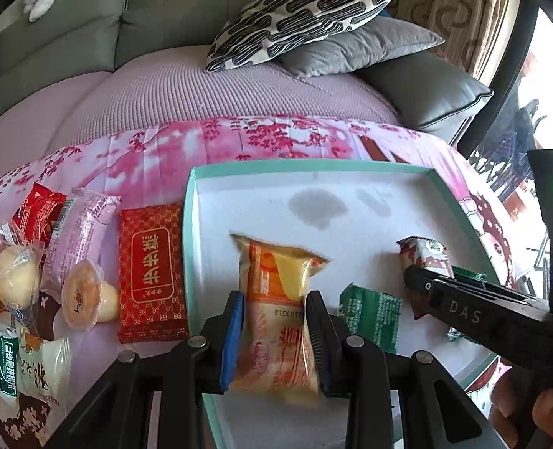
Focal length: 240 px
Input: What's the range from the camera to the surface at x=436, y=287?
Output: The depth is 113 millimetres.
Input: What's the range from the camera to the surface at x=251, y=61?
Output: The depth is 377 millimetres.
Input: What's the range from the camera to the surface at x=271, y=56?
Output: The depth is 378 millimetres.
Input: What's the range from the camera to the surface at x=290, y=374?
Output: The depth is 90 millimetres.
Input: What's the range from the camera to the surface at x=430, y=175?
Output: The depth is 261 millimetres.
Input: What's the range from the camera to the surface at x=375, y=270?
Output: The depth is 187 millimetres.
